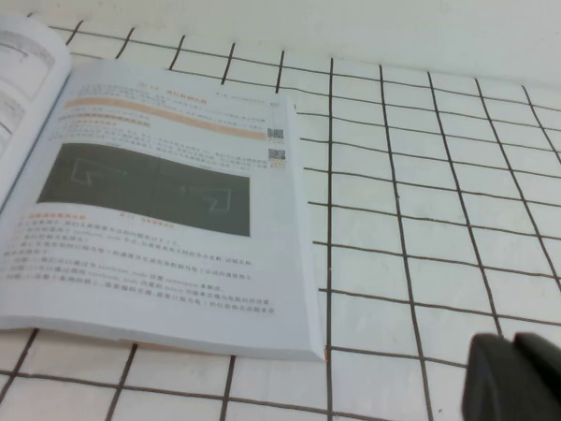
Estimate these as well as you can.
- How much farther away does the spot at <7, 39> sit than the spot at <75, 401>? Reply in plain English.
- It's 15.2 centimetres deeper.
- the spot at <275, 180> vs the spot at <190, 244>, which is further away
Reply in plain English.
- I think the spot at <275, 180>.
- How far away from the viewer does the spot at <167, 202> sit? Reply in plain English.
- Looks like 34.0 centimetres.
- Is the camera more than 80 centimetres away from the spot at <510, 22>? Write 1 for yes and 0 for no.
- 0
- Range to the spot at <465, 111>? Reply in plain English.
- I'd estimate 52.1 centimetres.
